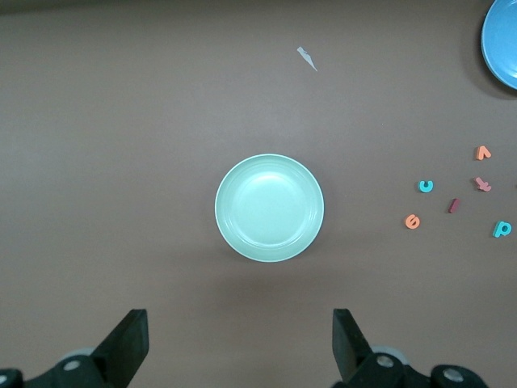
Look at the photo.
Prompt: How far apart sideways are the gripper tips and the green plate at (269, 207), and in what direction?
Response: right: 2.5 cm

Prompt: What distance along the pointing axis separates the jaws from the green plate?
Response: 42.1 cm

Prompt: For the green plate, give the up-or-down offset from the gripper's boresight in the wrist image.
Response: up: 0.7 cm

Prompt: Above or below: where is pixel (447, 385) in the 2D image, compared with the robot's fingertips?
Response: below

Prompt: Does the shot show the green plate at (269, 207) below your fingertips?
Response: no

